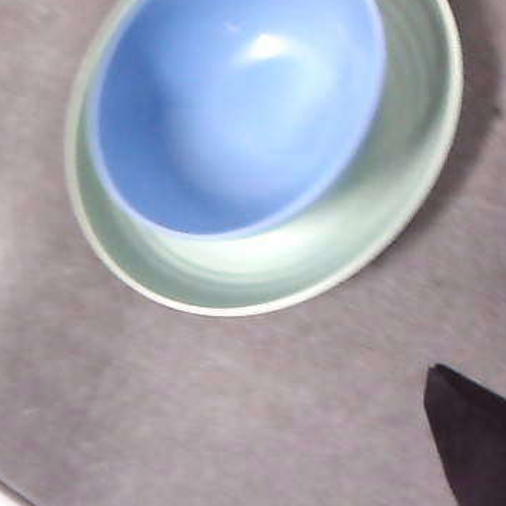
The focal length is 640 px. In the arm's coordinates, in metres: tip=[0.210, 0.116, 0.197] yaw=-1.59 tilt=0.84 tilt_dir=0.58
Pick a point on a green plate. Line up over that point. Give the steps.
Green plate: at (260, 273)
Going straight down, the gripper lands at: (414, 408)
Offset right in the image ≈ -0.062 m
Offset up in the image ≈ 0.062 m
Image right, in the arm's axes = (cos(yaw), sin(yaw)) = (cos(-1.59), sin(-1.59)) = (-0.019, -1.000)
Image up, in the arm's axes = (-sin(yaw), cos(yaw)) = (1.000, -0.019)
Move = offset right · image right + offset up · image up = -0.062 · (-0.019, -1.000) + 0.062 · (1.000, -0.019) = (0.063, 0.061) m
Goal = tip + move = (0.210, 0.116) + (0.063, 0.061) = (0.273, 0.177) m
Length of the move = √(0.063² + 0.061²) = 0.088 m
Lined up to begin with (within 0.02 m)? 0.088 ≥ 0.02, so no
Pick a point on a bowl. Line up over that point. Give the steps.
Bowl: at (236, 92)
Going straight down, the gripper lands at: (414, 408)
Offset right in the image ≈ -0.071 m
Offset up in the image ≈ 0.158 m
Image right, in the arm's axes = (cos(yaw), sin(yaw)) = (cos(-1.59), sin(-1.59)) = (-0.019, -1.000)
Image up, in the arm's axes = (-sin(yaw), cos(yaw)) = (1.000, -0.019)
Move = offset right · image right + offset up · image up = -0.071 · (-0.019, -1.000) + 0.158 · (1.000, -0.019) = (0.159, 0.068) m
Goal = tip + move = (0.210, 0.116) + (0.159, 0.068) = (0.369, 0.184) m
Length of the move = √(0.159² + 0.068²) = 0.173 m
Lined up to begin with (within 0.02 m)? 0.173 ≥ 0.02, so no
